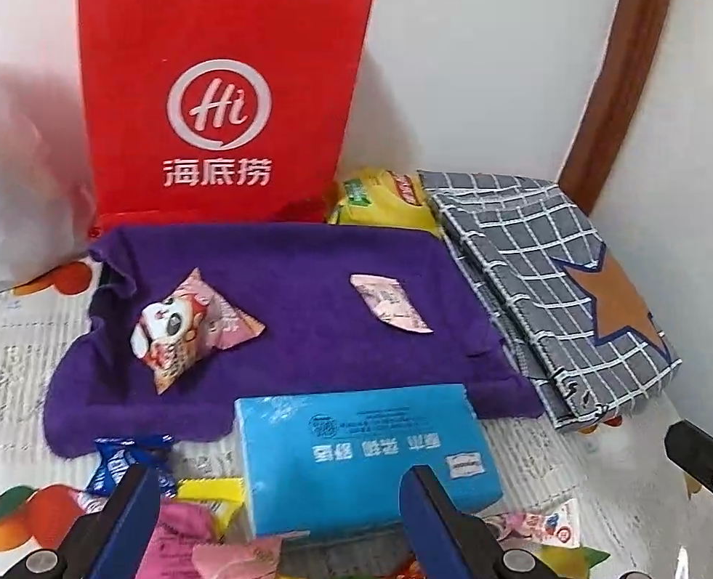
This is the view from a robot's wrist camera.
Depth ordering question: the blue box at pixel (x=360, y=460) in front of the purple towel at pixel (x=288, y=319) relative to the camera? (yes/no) yes
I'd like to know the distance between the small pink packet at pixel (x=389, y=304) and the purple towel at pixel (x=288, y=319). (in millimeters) ~92 mm
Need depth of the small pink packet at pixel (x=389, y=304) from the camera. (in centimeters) ~40.0 cm
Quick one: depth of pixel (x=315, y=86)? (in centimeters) ~35.2 cm
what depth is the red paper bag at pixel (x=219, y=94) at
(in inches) ~13.1 in
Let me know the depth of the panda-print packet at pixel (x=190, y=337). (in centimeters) ~29.0 cm
